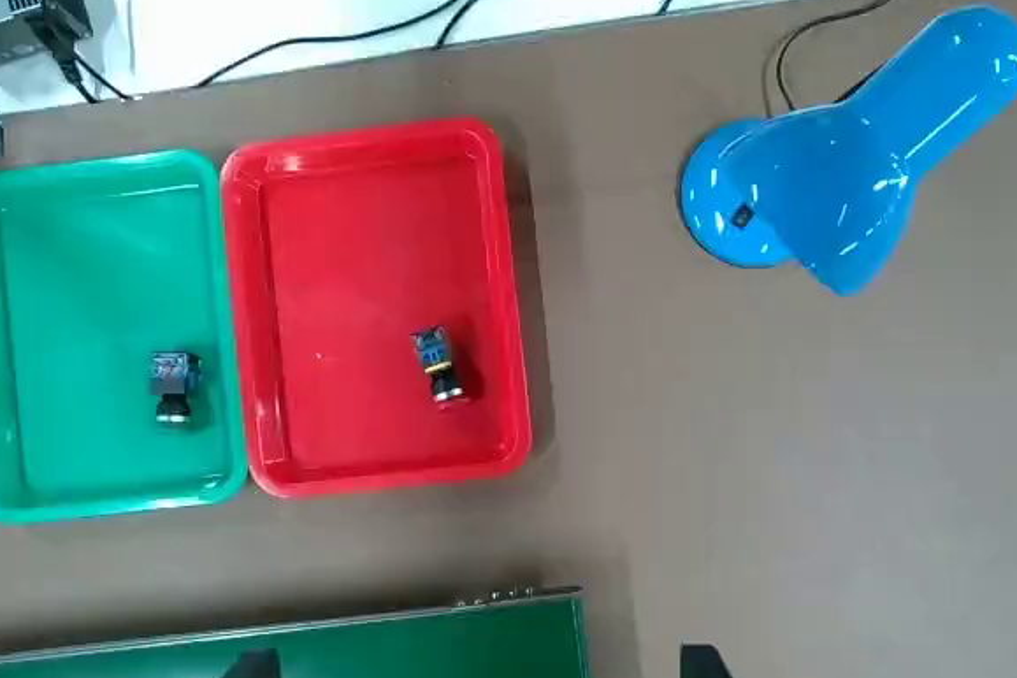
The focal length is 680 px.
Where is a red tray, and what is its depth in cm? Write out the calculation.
Pixel: (367, 234)
Edge pixels: (358, 132), (394, 485)
Apparent size = sqrt((394 - 358)**2 + (485 - 132)**2) = 355 px
True size ~ 32.6 cm
Depth = focal length * true size / apparent size = 680 * 32.6 / 355 = 62.4 cm
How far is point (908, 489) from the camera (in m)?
0.638
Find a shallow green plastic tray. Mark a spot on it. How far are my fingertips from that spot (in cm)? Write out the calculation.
Where the fingertips would meet: at (486, 650), depth ~ 15.6 cm
Shallow green plastic tray: at (93, 259), depth ~ 66.1 cm
Ahead = object depth - fingertip depth = 66.1 - 15.6 = 50.5 cm
Right of the fingertips ~ -41.3 cm
Down from the fingertips ~ -20.5 cm
Total distance = sqrt(ahead**2 + right**2 + down**2) = sqrt(50.5**2 + (-41.3)**2 + (-20.5)**2) = 68.4 cm
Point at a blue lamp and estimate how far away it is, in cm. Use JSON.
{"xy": [812, 185], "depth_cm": 34.2}
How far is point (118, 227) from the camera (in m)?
0.660
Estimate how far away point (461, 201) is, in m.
0.649
